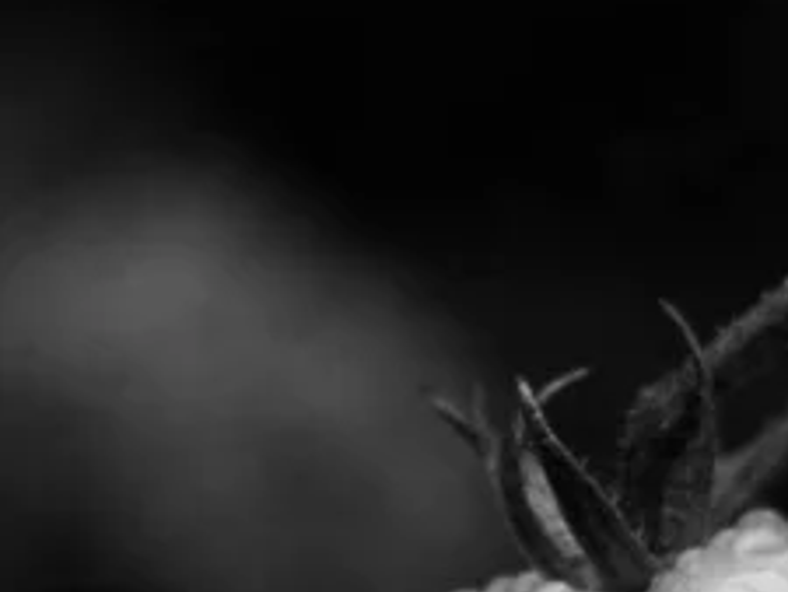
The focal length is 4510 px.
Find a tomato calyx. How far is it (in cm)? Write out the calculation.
Location: (583, 499)
Opposite edges: (488, 474), (712, 492)
Size in pixels = sqrt((712 - 488)^2 + (492 - 474)^2) = 225 px
Real size ≈ 2.2 cm
Distance from the camera = focal length * real size / size in pixels = 4510 * 2.2 / 225 = 44.1 cm
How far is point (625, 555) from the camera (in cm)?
44.1
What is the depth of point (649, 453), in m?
0.45
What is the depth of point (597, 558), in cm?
44.3
